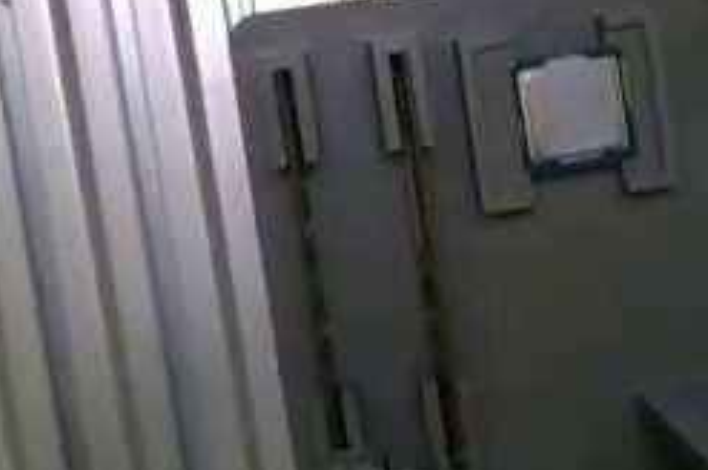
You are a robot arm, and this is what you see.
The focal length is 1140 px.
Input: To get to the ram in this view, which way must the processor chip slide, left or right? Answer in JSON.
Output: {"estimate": "left"}
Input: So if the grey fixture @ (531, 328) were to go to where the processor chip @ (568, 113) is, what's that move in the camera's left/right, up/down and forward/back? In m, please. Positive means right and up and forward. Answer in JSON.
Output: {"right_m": 0.009, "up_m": 0.070, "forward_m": -0.014}
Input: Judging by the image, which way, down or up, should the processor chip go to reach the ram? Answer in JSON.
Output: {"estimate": "down"}
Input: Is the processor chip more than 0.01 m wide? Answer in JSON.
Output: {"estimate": true}
